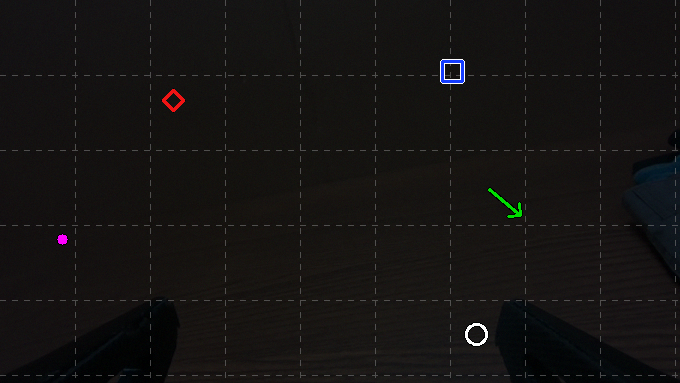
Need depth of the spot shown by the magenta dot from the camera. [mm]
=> about 724mm
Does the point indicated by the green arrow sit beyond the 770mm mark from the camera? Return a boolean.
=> false
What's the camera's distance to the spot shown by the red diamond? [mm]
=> about 598mm
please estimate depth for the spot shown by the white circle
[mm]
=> about 291mm
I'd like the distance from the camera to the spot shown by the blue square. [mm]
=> about 540mm
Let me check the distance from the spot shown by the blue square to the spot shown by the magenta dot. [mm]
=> about 838mm
